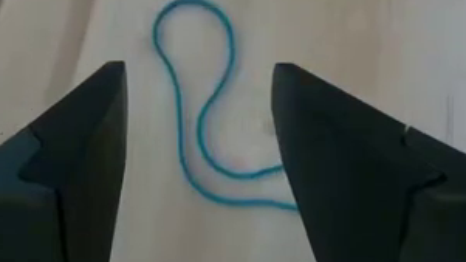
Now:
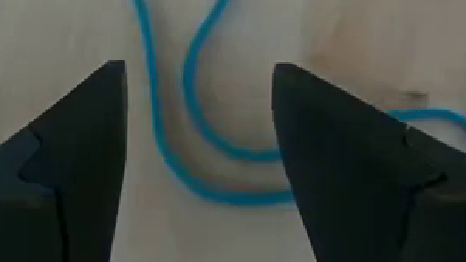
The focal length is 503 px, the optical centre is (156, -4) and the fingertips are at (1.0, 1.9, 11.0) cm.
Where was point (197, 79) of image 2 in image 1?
[206, 130]
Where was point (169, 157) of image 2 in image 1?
[189, 176]
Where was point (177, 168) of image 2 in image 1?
[194, 183]
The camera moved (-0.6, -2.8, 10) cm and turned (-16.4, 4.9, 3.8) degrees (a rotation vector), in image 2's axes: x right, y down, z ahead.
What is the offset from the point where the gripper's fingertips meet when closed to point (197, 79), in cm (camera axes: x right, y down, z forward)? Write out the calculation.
In image 1: (206, 130)
Lens distortion: small
Corrected for the turn = (206, 130) rotated by (16.4, -4.9, -3.8) degrees = (165, -19)
Disparity in y = -19 - 79 = -98 px
Pixels from centre = -19 - (-4) = -15 px
Depth = (focal length · move down - pixels from centre · move ahead) / disparity = (503 · (-2.8) - (-15) · 10) / (-98) = (-1408.4 - (-150)) / (-98) = -1258.4 / (-98) = 12.8 cm
Right of the camera = (x - centre x) · depth / focal length = (197 - 156) · 12.8 / 503 = 1.0 cm
Down from the camera = (y - centre y) · depth / focal length = (79 - (-4)) · 12.8 / 503 = 2.1 cm
Offset = (right, down, depth) - fingertips = (1.0, 2.1, 12.8) - (1.0, 1.9, 11.0) = (0.0, 0.2, 1.8) cm
Between the fingers? no
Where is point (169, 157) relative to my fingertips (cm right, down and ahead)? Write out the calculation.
In image 1: (189, 176)
Lens distortion: small
Corrected for the turn = (189, 176) rotated by (16.4, -4.9, -3.8) degrees = (152, 24)
Disparity in y = 24 - 157 = -133 px
Pixels from centre = 24 - (-4) = 28 px
Depth = (focal length · move down - pixels from centre · move ahead) / disparity = (503 · (-2.8) - 28 · 10) / (-133) = (-1408.4 - 280) / (-133) = -1688.4 / (-133) = 12.7 cm
Right of the camera = (x - centre x) · depth / focal length = (169 - 156) · 12.7 / 503 = 0.3 cm
Down from the camera = (y - centre y) · depth / focal length = (157 - (-4)) · 12.7 / 503 = 4.1 cm
Offset = (right, down, depth) - fingertips = (0.3, 4.1, 12.7) - (1.0, 1.9, 11.0) = (-0.7, 2.2, 1.7) cm
Between the fingers? no
